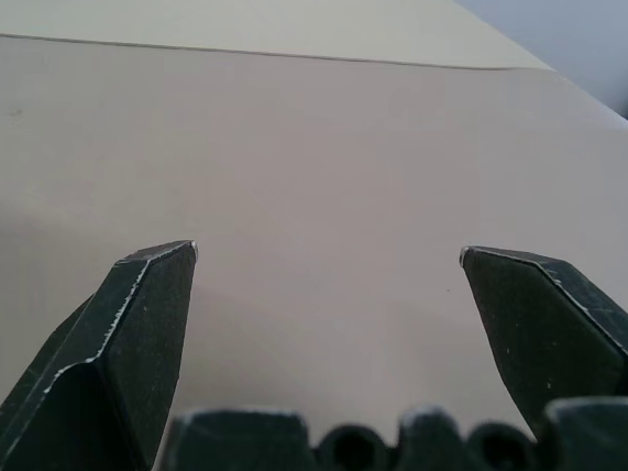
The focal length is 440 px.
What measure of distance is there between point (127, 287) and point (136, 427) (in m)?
0.021

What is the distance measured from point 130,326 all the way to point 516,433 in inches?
2.15

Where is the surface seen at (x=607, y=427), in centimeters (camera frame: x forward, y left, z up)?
(5.2, -3.5, -2.3)

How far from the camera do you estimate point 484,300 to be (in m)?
0.095

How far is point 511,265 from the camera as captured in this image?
8.3 cm

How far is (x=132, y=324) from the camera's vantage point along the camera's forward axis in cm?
6.4

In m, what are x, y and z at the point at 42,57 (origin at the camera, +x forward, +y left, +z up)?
(0.205, 0.134, 0.088)

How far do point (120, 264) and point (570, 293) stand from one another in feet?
0.242

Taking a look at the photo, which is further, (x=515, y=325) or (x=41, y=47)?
(x=41, y=47)

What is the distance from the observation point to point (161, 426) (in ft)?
0.236

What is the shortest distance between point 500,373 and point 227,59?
22.9 cm

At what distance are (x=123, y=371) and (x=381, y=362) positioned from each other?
70 mm

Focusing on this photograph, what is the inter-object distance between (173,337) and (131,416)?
2.0 cm

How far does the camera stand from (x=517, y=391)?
0.267 ft

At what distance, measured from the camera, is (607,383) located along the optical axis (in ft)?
0.204

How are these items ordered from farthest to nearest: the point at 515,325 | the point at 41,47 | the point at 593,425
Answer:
the point at 41,47
the point at 515,325
the point at 593,425

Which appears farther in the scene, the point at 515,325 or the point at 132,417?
the point at 515,325

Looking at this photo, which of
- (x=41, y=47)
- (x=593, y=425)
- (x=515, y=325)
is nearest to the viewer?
(x=593, y=425)

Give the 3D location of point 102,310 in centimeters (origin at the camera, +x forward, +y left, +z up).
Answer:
(6.3, 3.1, -1.1)

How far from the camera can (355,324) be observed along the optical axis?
0.401ft

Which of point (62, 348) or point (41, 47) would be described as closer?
point (62, 348)

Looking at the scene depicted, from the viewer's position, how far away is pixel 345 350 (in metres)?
0.114

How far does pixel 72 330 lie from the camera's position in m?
0.060
